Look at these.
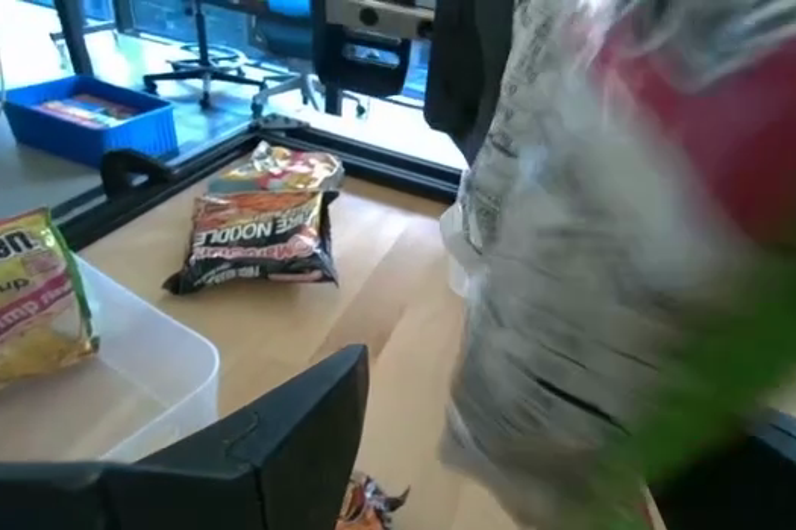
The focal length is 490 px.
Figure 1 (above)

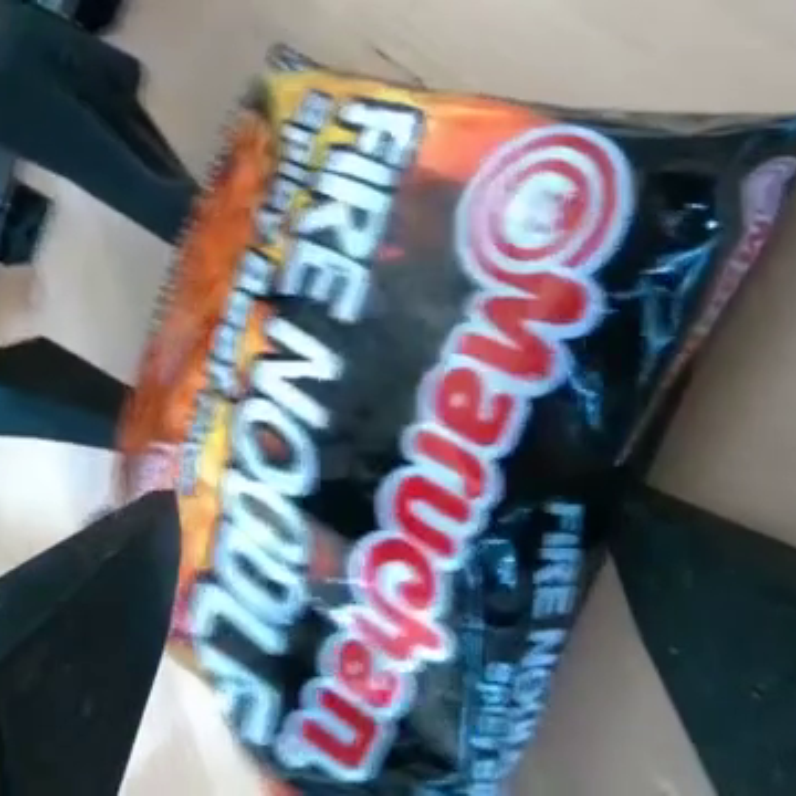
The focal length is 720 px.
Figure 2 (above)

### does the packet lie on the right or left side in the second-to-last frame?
left

